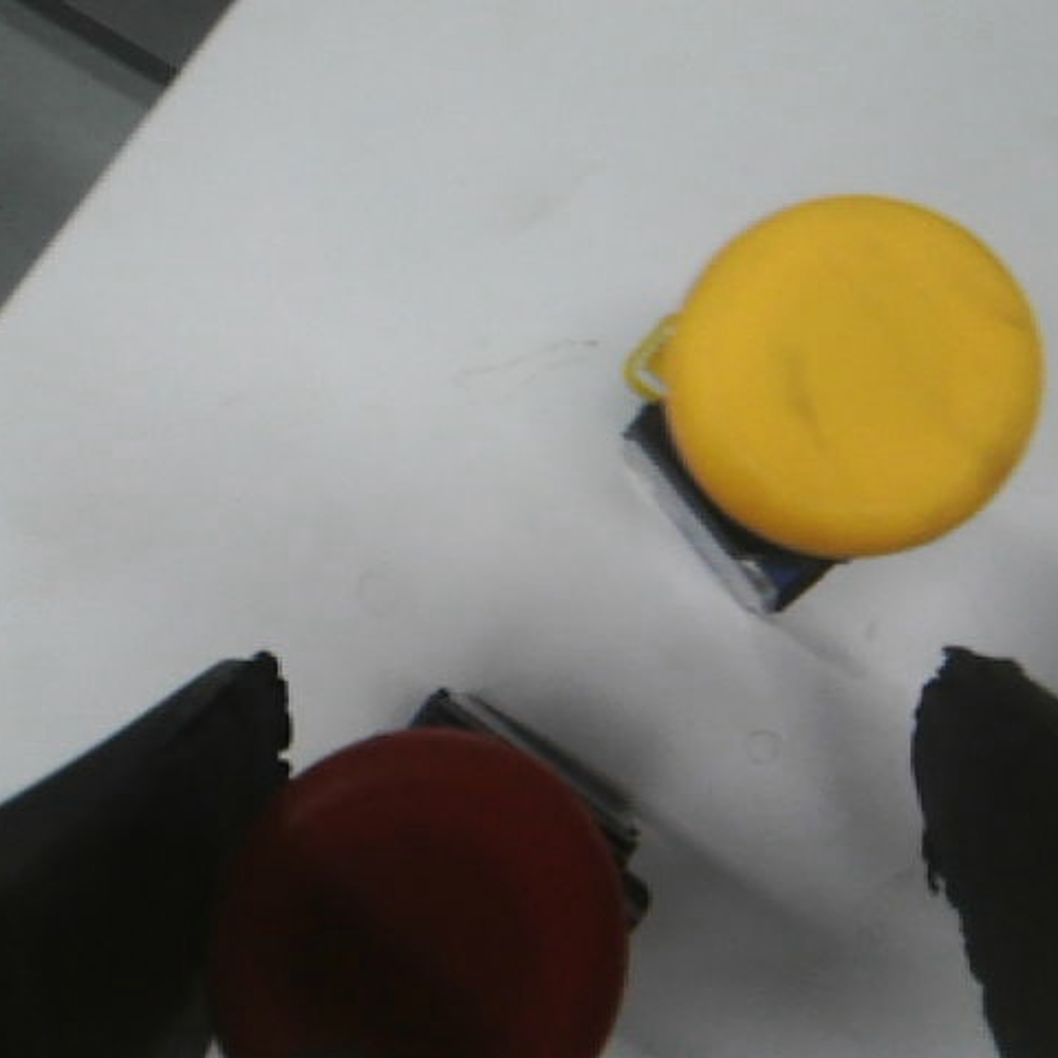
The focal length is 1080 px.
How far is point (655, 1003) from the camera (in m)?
0.168
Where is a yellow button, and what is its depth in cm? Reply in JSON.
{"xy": [849, 364], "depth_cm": 10.9}
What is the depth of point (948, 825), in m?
0.121
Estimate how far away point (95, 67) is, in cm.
97.8
